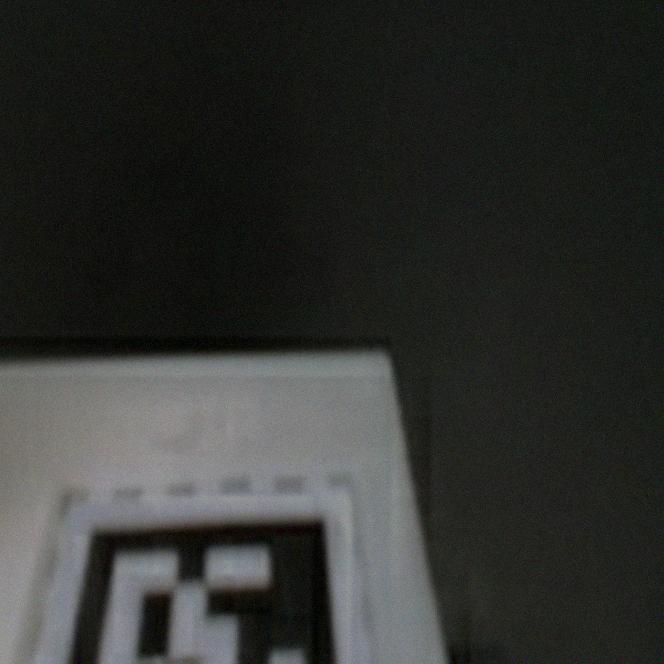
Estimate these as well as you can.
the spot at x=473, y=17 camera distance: 125 mm
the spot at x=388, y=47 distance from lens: 125 mm
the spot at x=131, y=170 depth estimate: 127 mm
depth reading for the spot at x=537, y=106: 129 mm
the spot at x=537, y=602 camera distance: 150 mm
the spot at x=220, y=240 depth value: 131 mm
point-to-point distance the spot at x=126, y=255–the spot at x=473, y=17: 61 mm
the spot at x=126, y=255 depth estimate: 131 mm
